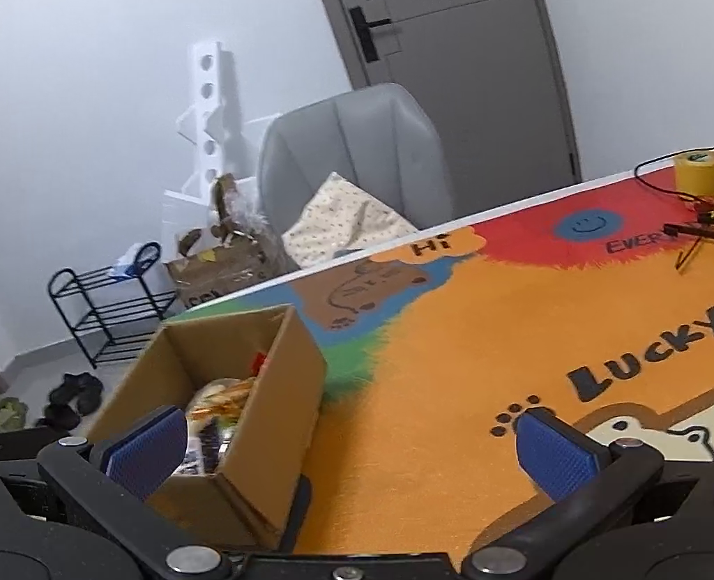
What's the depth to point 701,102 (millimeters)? 1060 millimeters
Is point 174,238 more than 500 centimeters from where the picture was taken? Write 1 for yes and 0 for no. 0
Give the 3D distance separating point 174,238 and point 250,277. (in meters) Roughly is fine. 0.36 meters
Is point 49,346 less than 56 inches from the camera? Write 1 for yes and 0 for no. 0
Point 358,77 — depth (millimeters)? 2026 millimeters
